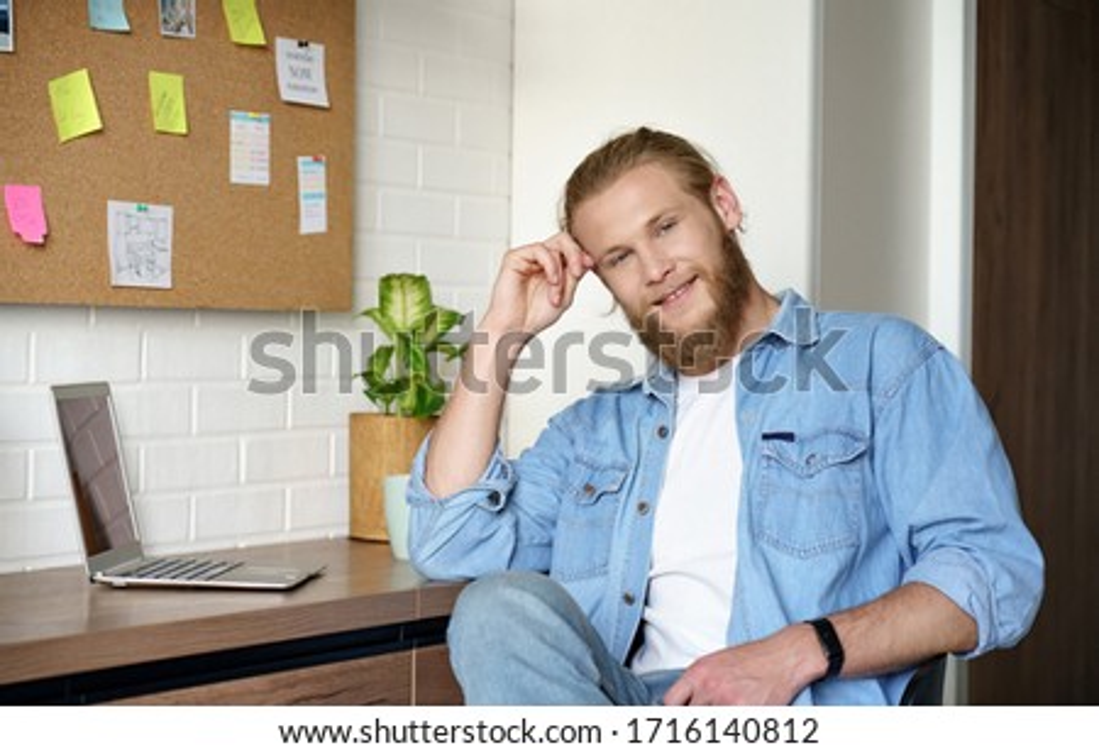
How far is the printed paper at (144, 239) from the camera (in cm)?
232.2
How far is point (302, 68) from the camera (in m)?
2.56
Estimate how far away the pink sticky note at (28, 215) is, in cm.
217.4
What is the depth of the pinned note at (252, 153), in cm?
248.2
